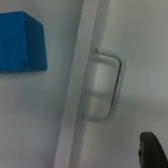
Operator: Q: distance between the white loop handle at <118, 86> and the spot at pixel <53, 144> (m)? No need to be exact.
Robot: 0.10
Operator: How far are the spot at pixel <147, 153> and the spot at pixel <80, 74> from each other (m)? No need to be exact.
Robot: 0.11
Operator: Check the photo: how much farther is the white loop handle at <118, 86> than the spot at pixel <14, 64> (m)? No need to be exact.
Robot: 0.04
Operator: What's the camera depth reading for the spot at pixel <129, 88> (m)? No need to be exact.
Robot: 0.22
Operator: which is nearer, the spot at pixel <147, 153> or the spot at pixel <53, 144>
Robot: spot at pixel <147, 153>
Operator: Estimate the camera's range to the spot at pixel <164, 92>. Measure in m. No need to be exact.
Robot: 0.21
